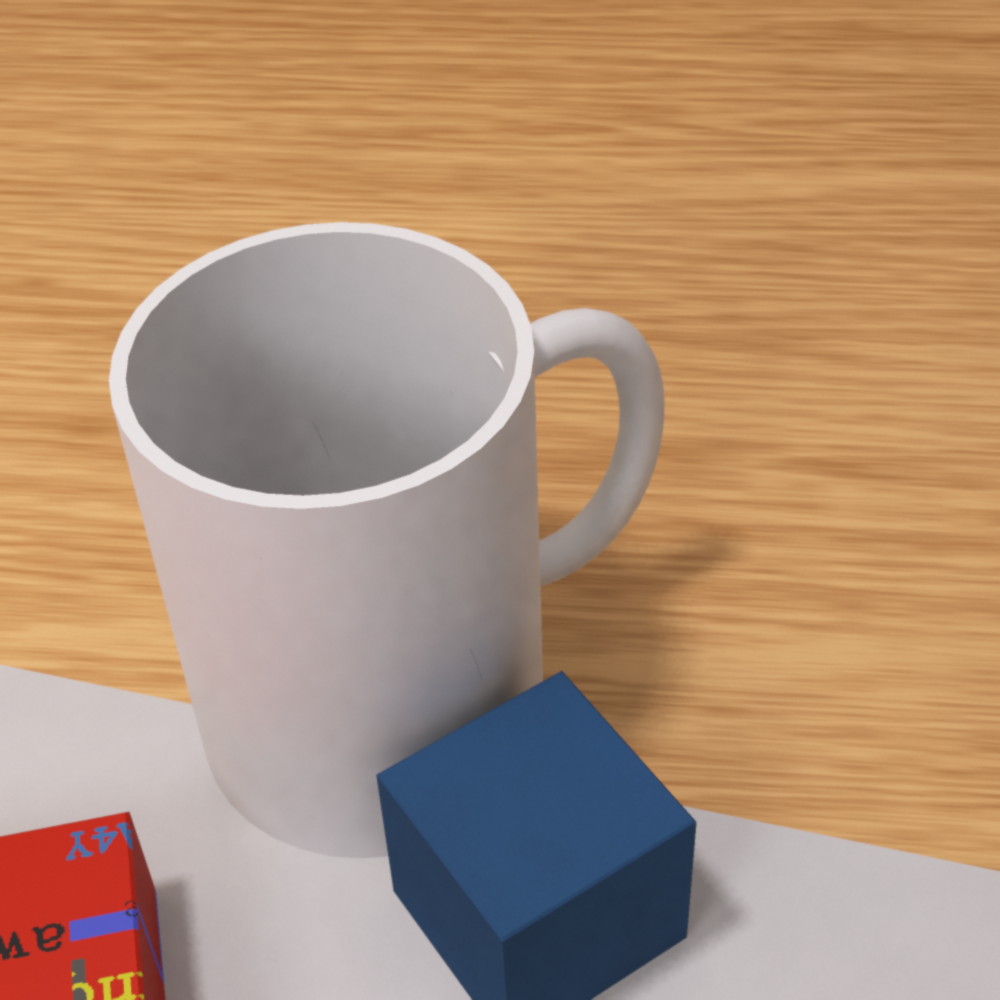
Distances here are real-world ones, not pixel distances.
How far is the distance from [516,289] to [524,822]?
0.701 ft

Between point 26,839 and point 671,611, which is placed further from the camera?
point 671,611

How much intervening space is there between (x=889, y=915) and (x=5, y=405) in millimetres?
270

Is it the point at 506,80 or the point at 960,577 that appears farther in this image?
the point at 506,80

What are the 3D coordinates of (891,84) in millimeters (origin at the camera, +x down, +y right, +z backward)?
(-135, 127, -575)

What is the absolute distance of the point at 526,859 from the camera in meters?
0.33

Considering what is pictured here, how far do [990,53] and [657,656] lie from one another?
0.915 feet

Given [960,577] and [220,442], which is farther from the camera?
[960,577]

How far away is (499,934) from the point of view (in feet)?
1.05

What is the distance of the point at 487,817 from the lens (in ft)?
1.10

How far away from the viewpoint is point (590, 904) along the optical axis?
0.33 meters

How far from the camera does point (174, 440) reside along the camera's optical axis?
0.36 meters

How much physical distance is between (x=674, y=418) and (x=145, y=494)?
0.19m

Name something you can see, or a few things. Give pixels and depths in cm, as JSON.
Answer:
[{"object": "mug", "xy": [371, 576], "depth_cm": 31.6}]

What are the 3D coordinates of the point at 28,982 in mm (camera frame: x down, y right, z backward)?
(89, -87, -329)

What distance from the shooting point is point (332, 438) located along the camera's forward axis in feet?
1.29

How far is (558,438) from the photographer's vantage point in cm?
46.8

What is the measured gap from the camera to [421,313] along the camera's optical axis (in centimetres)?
36.3
